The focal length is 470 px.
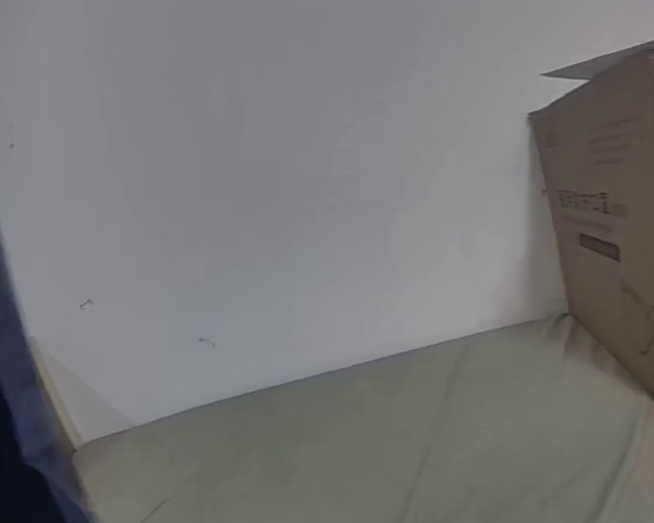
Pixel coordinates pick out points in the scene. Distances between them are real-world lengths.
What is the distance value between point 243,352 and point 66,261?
60.9cm

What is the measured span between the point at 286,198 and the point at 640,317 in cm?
82.9

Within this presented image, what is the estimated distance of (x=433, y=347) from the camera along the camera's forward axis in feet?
3.677

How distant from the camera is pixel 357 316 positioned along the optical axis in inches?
46.75

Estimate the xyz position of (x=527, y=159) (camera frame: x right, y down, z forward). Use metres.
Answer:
(0.462, -0.262, 1.066)

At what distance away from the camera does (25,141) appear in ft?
4.157

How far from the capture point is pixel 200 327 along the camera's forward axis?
1.259m

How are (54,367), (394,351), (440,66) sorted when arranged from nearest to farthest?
(440,66)
(394,351)
(54,367)

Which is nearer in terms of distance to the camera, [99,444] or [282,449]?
[282,449]

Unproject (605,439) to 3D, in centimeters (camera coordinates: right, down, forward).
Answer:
(37.6, 22.6, 53.1)

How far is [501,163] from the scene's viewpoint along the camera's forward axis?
107.8cm

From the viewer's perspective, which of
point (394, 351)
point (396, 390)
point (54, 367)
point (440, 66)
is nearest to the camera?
point (396, 390)

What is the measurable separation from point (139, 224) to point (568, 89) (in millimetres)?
1125

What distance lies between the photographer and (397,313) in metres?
1.171

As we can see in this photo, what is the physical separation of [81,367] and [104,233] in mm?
421

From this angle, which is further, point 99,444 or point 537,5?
point 99,444

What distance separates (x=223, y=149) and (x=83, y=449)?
3.168 feet

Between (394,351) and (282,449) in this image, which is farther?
(394,351)

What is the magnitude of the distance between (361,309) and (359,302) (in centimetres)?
2.0

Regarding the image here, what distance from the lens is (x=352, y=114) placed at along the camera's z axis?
3.676 ft

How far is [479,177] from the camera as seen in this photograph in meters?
1.093

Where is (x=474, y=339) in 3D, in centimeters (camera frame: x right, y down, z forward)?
(35.1, 18.0, 108.6)

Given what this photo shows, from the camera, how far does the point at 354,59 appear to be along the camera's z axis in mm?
1098
